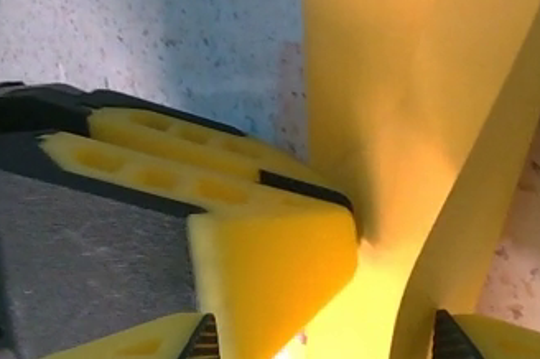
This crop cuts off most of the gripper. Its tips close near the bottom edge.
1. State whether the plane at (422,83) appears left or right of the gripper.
Right for the plane at (422,83).
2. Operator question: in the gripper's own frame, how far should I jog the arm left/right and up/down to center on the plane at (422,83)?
Move the gripper 0.017 meters to the right and 0.025 meters up.
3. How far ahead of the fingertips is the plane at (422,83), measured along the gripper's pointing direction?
Roughly 0.037 meters ahead of the tips.
